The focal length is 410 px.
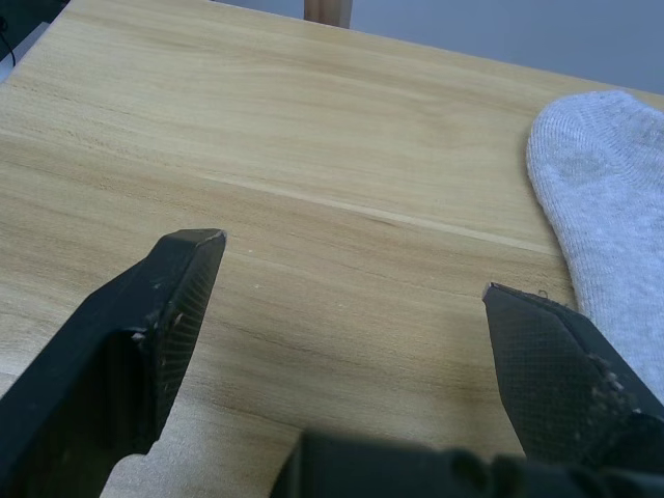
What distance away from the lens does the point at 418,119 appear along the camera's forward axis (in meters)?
0.169

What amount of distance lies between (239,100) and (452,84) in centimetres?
9.4

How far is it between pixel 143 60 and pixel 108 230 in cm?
9.1

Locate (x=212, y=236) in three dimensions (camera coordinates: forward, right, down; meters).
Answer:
(0.083, -0.024, -0.003)

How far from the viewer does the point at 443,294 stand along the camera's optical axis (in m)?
0.128

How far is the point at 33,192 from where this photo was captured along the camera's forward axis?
0.147 m

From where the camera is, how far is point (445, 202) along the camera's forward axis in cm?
14.7

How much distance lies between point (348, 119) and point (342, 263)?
69 mm

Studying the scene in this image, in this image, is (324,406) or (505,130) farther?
(505,130)

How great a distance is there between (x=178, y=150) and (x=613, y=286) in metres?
0.157

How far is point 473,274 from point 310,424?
68mm

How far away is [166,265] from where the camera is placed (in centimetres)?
6.9

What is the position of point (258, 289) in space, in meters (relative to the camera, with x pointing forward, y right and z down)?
(0.134, -0.024, 0.013)

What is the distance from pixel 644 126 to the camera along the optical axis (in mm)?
147

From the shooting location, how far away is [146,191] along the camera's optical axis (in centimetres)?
15.0

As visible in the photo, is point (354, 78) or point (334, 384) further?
point (354, 78)

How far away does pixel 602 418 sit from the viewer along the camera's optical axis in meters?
0.061

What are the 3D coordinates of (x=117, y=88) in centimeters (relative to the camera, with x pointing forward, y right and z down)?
(17.5, -9.2, -7.0)

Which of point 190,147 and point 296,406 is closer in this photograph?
point 296,406

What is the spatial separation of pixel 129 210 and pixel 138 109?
53mm

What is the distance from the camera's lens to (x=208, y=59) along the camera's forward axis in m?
0.188
